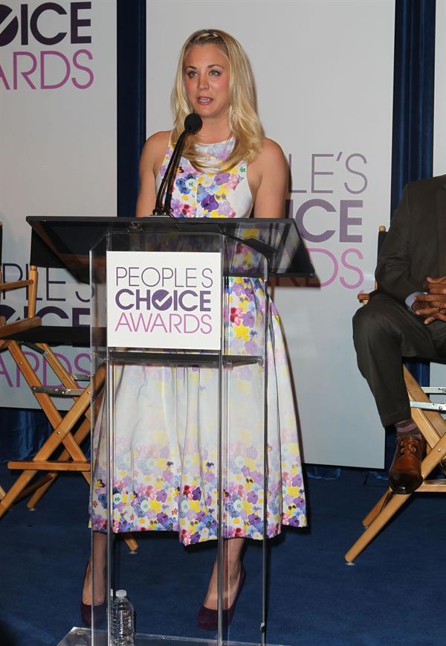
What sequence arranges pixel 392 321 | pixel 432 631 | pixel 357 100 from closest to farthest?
pixel 432 631
pixel 392 321
pixel 357 100

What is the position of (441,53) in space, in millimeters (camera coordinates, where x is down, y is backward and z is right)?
(-1286, -4027, 1041)

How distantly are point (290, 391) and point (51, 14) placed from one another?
2.92 m

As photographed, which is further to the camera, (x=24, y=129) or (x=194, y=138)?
(x=24, y=129)

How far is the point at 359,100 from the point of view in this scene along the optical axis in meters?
4.12

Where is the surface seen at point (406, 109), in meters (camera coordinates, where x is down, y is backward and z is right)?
(-1.03, -4.07, 0.88)

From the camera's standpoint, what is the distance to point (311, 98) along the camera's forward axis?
4184 mm

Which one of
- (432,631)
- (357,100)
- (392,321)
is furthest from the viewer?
(357,100)

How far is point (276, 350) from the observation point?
99.5 inches

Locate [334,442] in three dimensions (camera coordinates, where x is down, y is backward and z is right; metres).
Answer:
(0.61, -4.30, 0.57)

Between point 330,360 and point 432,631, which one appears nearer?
point 432,631

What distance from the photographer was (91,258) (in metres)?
1.86

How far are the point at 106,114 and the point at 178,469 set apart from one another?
281 centimetres

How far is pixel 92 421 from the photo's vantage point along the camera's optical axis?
6.36 feet

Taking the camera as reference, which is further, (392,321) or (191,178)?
(392,321)

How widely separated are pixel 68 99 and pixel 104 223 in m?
2.90

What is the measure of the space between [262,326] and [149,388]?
323mm

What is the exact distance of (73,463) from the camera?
136 inches

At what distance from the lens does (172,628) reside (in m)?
2.43

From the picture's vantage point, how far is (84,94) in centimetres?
450

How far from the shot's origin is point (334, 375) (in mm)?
4270

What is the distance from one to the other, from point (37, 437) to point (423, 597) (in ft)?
8.52

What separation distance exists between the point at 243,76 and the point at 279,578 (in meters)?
1.72
